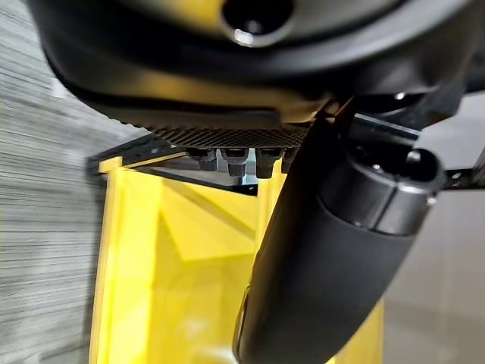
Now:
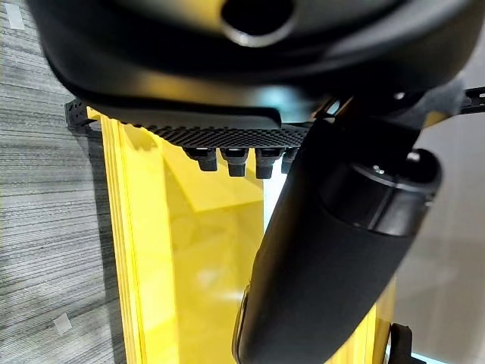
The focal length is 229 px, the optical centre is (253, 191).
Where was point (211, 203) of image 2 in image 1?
[199, 254]
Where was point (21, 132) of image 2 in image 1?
[41, 177]
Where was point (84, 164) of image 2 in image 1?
[90, 208]
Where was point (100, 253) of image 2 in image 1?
[86, 294]
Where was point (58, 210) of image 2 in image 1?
[56, 248]
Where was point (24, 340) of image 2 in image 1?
out of view
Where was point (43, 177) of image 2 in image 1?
[50, 217]
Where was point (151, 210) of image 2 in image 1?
[139, 257]
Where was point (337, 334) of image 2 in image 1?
on the gripper
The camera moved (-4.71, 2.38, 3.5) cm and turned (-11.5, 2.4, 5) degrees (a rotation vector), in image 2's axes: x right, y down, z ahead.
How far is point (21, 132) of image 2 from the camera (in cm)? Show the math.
In image 1: (41, 177)
Lens distortion: small
Corrected for the turn = (41, 177) rotated by (11.5, -2.4, -5) degrees = (14, 149)
Shift in y = 149 − 132 = 17 px
Pixels from centre = 149 − 191 = -42 px
Depth = (focal length × move down − pixels from centre × move ahead) ÷ shift = (229 × 2.38 − (-42) × 3.5) ÷ 17 = (545.02 − (-147)) ÷ 17 = 692.02 ÷ 17 = 40.7 cm
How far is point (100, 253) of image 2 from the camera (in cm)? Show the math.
In image 1: (86, 294)
Lens distortion: small
Corrected for the turn = (86, 294) rotated by (11.5, -2.4, -5) degrees = (91, 258)
Shift in x = 91 − 100 = -9 px, too small to triangulate
Depth by eye ≈ 51.7 cm
